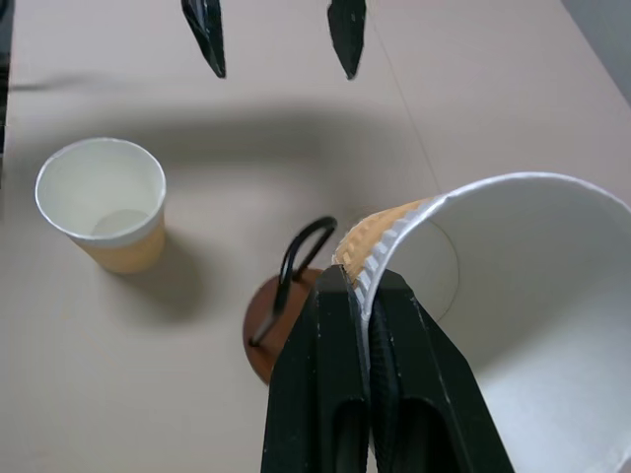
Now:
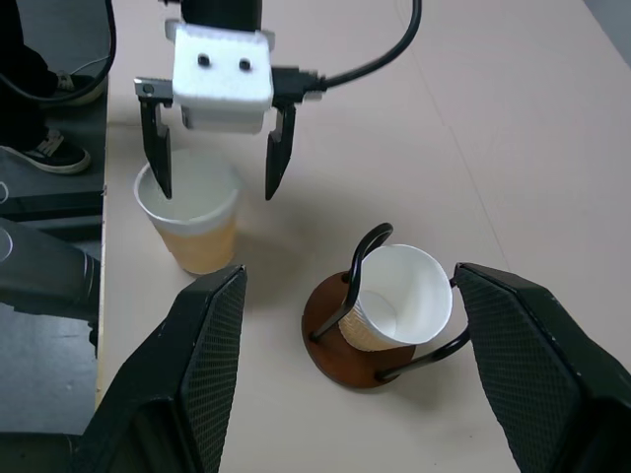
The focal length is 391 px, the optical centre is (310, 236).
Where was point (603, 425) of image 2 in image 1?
on the gripper
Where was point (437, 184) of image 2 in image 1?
[388, 166]
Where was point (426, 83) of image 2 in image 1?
[379, 57]
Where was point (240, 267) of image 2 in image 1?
on the gripper
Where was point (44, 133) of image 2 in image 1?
out of view
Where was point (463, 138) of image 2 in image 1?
[418, 117]
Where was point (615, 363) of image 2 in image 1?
on the gripper
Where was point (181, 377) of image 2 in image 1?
on the gripper
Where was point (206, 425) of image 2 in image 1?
on the gripper
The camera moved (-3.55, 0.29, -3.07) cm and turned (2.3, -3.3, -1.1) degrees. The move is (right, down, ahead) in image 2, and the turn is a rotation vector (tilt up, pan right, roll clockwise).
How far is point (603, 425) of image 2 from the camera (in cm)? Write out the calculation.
Match in image 1: it moves with the camera, so can't triangulate
Estimated depth ≈ 5.8 cm
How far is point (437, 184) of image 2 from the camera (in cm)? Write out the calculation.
Match in image 1: (388, 166)
Lens distortion: small
Without the rotation = (388, 166) rotated by (-2.3, 3.3, 1.1) degrees = (412, 183)
Disparity in x = 412 - 437 = -25 px
Pixels from centre = 412 - 310 = 102 px
Depth = (focal length * move right - pixels from centre * move ahead) / disparity = (391 * (-3.55) - 102 * (-3.07)) / (-25) = (-1388.05 - (-313.14)) / (-25) = -1074.91 / (-25) = 43.0 cm
